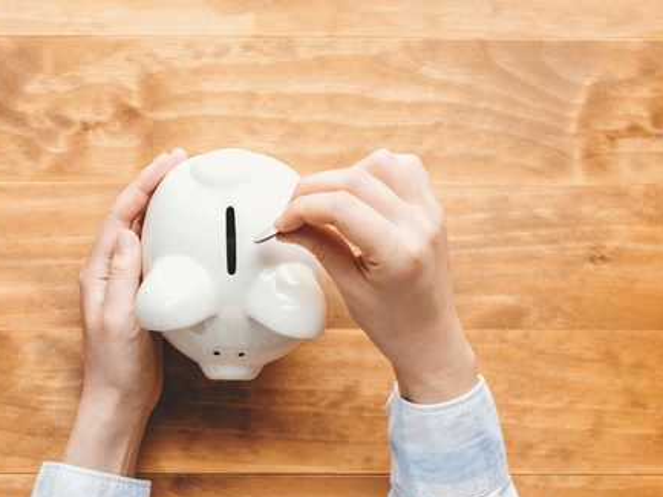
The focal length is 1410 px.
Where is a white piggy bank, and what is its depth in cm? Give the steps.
Position in the image: (227, 265)
Edges: (209, 152), (248, 378)
Size in pixels = sqrt((248 - 209)^2 + (378 - 152)^2) = 229 px
Actual size: about 15.3 cm
Depth = focal length * actual size / size in pixels = 1410 * 15.3 / 229 = 94.2 cm
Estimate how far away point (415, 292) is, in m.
0.931
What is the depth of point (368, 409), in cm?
108.0
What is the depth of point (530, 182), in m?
1.090
